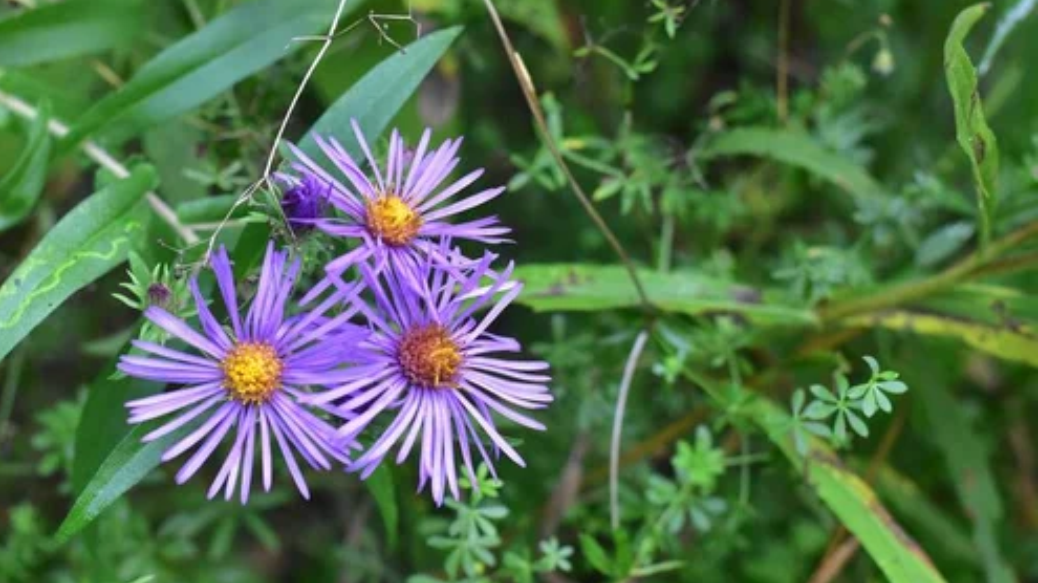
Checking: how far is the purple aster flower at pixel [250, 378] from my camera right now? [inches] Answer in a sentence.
I'd say 13.1 in.
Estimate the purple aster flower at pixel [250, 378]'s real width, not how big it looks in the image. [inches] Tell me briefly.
Somewhere near 1.5 in.
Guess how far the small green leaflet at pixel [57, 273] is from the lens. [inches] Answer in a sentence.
It's roughly 14.0 in from the lens.
